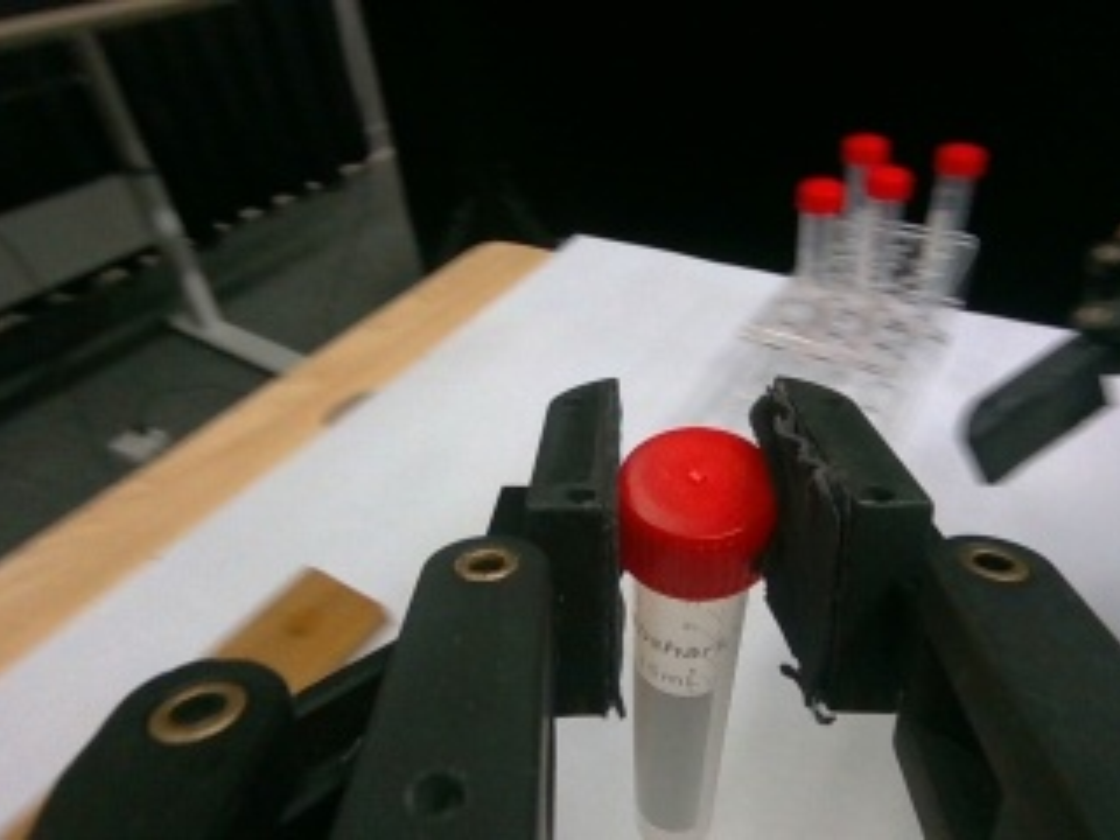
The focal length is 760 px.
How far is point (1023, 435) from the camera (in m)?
0.20
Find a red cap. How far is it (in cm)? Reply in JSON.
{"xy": [698, 505], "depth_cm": 8.3}
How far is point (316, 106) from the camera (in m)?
2.34
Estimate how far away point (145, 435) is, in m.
1.44
